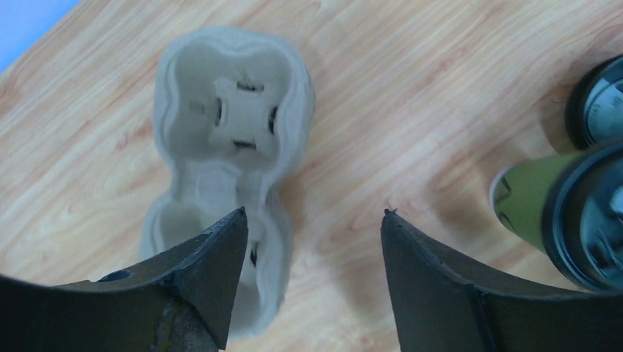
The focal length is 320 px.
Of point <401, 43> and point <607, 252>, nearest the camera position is point <607, 252>.
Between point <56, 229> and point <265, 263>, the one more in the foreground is point <265, 263>.
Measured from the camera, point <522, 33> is 271mm away.
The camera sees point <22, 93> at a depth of 311mm.
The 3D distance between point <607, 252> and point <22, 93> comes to 482mm.
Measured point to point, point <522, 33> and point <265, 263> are 287mm apart.
